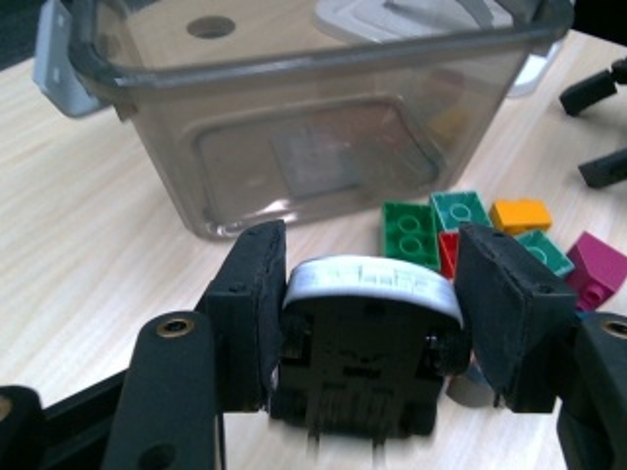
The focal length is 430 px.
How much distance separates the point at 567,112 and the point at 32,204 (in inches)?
16.96

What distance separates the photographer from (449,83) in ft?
0.684

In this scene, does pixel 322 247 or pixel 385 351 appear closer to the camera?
pixel 385 351

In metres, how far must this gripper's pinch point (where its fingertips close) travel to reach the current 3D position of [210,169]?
0.124

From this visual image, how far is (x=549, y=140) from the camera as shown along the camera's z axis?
0.345 meters

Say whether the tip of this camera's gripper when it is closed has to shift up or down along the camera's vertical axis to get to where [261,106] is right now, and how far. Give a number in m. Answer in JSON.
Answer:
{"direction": "up", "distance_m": 0.063}

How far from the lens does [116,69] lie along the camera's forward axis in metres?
0.164

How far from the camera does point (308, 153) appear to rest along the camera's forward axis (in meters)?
0.220

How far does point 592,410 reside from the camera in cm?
6.2

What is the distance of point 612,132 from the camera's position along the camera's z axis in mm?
352

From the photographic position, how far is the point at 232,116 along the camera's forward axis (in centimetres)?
18.5

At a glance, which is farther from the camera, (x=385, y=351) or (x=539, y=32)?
(x=539, y=32)

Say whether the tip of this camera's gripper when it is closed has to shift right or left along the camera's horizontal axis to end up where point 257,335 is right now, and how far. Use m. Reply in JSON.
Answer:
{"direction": "left", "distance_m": 0.026}

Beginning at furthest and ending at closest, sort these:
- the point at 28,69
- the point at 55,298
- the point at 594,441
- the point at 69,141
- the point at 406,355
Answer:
the point at 28,69 > the point at 69,141 > the point at 55,298 > the point at 406,355 > the point at 594,441

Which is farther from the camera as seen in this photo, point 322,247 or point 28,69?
point 28,69

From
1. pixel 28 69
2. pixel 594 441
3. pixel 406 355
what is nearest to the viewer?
pixel 594 441

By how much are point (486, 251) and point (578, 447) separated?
1.53 inches

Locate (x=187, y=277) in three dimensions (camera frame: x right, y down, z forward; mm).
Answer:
(-76, 25, 260)

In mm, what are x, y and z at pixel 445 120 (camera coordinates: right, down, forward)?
(74, -64, 233)

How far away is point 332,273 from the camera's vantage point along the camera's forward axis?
9.6 cm

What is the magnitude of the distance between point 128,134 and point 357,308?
12.10 inches

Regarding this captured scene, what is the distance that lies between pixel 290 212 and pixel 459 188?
0.132 metres

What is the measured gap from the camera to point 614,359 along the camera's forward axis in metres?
0.057

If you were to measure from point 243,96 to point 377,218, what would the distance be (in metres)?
0.141

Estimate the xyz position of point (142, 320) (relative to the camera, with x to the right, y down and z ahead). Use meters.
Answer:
(-0.096, 0.048, 0.243)

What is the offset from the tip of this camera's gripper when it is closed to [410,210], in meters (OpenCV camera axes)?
(0.046, -0.023, 0.156)

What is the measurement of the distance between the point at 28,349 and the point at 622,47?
1.934ft
